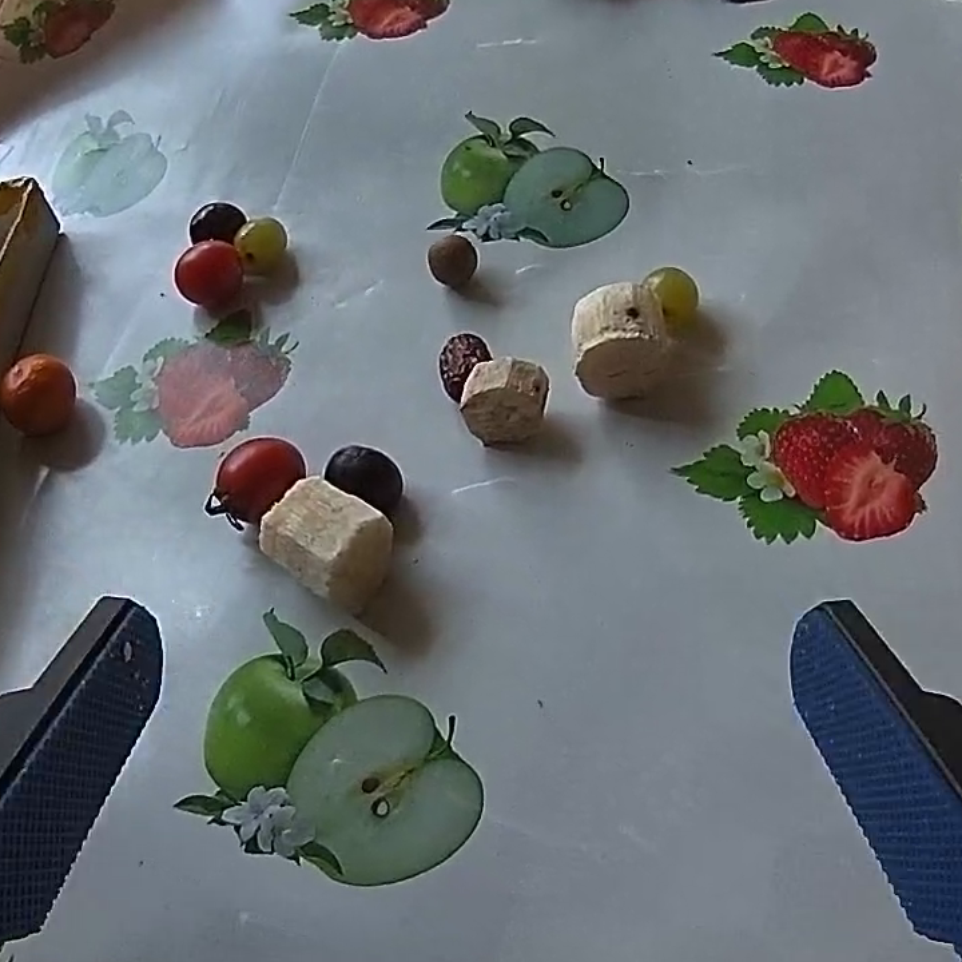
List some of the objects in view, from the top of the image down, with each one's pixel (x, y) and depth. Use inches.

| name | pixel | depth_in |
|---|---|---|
| brown nut | [452, 258] | 13.5 |
| red cherry tomato | [210, 274] | 13.9 |
| beige food chunk | [621, 344] | 11.0 |
| beige food chunk | [503, 400] | 11.2 |
| red cherry tomato | [257, 473] | 10.9 |
| beige food chunk | [332, 541] | 9.7 |

